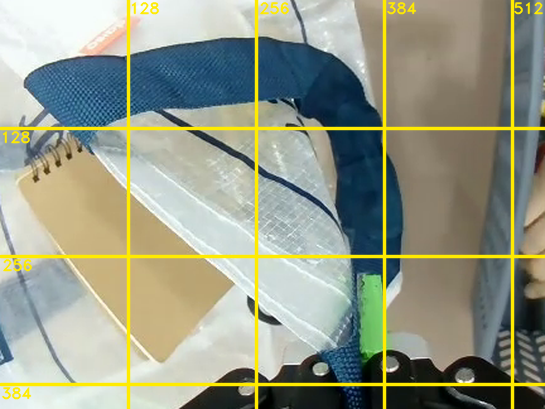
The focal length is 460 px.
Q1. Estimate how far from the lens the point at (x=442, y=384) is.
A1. 0.096 meters

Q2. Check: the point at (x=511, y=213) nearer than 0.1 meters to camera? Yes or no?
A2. no

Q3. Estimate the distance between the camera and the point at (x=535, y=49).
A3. 0.164 meters

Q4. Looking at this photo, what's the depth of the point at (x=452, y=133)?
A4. 0.299 meters

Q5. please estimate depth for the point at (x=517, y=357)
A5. 0.264 meters

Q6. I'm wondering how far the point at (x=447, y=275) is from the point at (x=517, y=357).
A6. 0.084 meters

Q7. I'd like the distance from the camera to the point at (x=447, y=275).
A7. 0.324 meters

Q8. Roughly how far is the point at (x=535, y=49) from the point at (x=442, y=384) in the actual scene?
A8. 0.146 meters

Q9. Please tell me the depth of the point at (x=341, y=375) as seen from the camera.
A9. 0.102 meters

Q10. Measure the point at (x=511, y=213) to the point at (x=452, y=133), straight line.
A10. 0.118 meters

